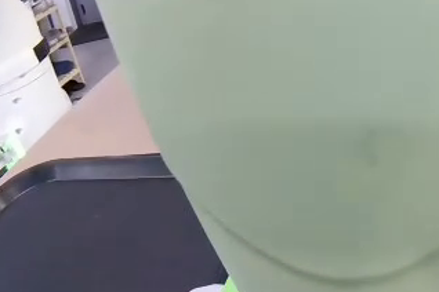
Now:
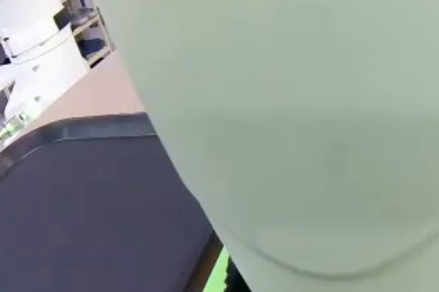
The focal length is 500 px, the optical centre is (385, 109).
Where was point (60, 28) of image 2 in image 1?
[40, 59]
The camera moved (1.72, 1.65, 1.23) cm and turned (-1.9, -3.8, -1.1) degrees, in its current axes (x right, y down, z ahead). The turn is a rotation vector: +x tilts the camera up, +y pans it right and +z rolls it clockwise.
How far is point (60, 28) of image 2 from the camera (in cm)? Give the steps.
In image 1: (40, 59)
Lens distortion: too large to triangulate
Depth by eye ≈ 61.2 cm
